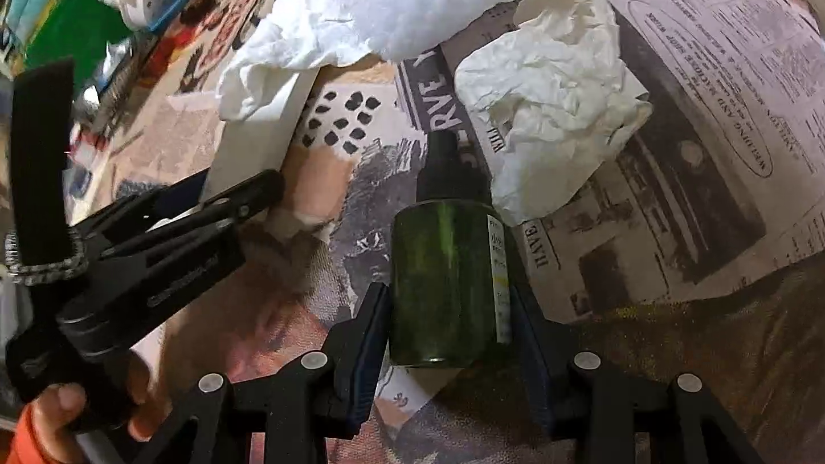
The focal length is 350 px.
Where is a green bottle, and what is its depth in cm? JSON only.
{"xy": [450, 287], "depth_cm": 10.1}
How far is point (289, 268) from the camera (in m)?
0.162
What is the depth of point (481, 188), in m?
0.132
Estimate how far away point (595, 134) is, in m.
0.118
